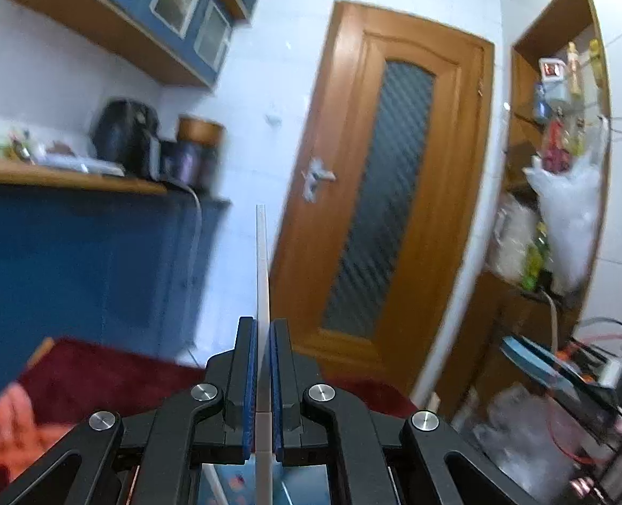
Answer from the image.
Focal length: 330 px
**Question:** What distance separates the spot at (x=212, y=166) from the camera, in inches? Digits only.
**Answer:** 53.9

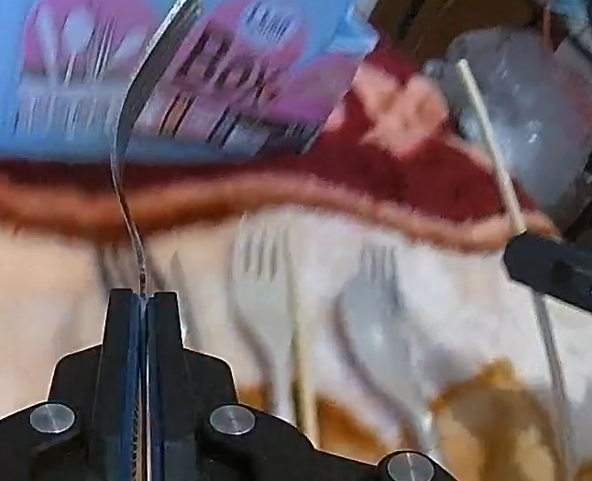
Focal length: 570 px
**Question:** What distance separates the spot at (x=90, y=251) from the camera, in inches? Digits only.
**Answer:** 7.6

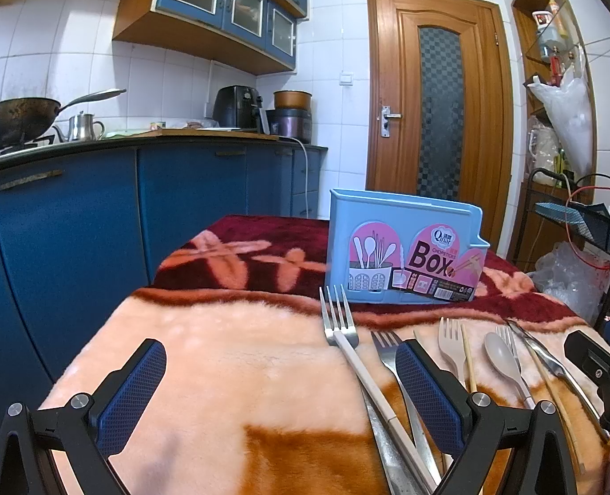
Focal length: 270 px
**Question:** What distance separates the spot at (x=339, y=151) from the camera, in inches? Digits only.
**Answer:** 62.6

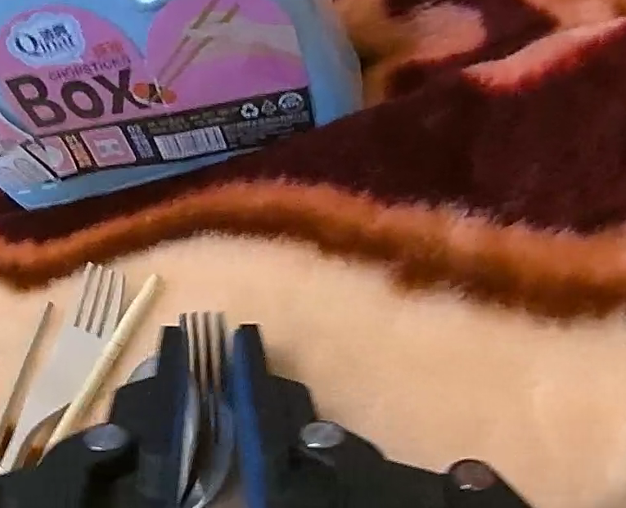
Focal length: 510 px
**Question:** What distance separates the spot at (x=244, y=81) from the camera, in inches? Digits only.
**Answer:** 6.2

